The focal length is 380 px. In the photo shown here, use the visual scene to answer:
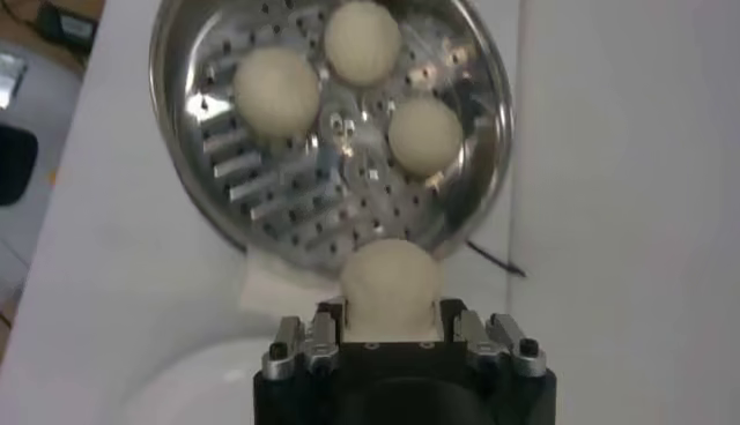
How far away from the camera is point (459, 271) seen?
0.55m

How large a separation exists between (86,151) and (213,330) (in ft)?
0.80

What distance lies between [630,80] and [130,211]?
2.649 ft

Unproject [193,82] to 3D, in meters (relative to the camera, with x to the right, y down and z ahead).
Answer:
(-0.152, -0.113, 0.320)

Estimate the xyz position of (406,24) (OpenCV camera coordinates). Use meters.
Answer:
(0.034, -0.201, 0.399)

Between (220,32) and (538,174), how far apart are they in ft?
1.61

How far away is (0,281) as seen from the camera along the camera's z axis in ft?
2.61

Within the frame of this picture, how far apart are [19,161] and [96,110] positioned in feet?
1.80

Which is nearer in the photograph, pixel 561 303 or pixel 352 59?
pixel 352 59

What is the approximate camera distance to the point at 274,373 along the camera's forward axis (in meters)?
0.14

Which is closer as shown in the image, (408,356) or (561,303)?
(408,356)

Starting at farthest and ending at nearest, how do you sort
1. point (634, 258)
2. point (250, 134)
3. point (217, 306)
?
point (634, 258)
point (217, 306)
point (250, 134)

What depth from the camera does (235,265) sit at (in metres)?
0.46

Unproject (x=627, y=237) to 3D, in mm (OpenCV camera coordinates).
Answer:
(424, 34, 638)

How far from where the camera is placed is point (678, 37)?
0.72 metres

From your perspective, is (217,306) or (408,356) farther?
(217,306)

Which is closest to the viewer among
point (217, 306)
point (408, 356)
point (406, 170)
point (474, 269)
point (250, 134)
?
point (408, 356)

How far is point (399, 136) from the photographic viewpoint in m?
0.36

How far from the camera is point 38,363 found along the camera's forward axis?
14.95 inches

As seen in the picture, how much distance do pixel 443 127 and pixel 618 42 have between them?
54.8cm

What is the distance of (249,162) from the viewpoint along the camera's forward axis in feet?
1.08

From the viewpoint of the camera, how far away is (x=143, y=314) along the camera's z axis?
0.41 m

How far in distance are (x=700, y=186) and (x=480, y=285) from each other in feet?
1.59
